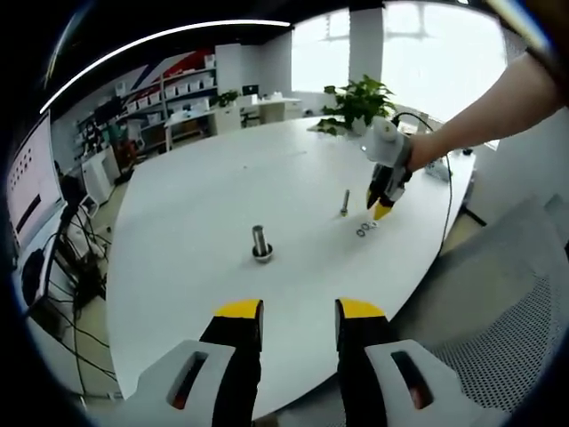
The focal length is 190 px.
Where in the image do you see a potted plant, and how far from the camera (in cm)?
(360, 96), 81.6 cm

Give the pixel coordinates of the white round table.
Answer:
(191,191)

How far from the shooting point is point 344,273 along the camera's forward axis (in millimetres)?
297

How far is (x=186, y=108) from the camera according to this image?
3.78 metres

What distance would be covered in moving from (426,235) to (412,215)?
0.07m

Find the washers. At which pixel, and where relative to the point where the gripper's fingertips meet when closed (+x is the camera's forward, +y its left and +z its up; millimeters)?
(361, 232), offset (246, -136, 19)

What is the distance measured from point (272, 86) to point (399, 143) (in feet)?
16.72

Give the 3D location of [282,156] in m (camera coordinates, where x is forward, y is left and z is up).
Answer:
(0.684, 0.053, 0.229)

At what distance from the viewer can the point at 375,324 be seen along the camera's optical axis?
2.98 inches

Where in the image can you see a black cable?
(448, 194)

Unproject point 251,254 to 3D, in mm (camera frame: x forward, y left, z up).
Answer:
(330, 82, -68)

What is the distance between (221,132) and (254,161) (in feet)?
8.01

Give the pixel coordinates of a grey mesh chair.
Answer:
(511, 307)

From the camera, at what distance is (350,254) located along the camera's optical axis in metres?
0.33

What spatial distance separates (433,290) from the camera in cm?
26.4

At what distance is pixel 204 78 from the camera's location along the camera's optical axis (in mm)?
3521

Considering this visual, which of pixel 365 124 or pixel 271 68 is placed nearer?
pixel 365 124

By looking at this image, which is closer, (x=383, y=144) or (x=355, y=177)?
(x=383, y=144)

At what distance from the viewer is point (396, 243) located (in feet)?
1.13

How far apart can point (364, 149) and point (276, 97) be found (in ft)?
11.13

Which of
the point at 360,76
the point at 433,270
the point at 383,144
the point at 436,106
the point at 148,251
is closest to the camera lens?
the point at 383,144

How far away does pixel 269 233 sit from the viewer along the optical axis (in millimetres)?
372
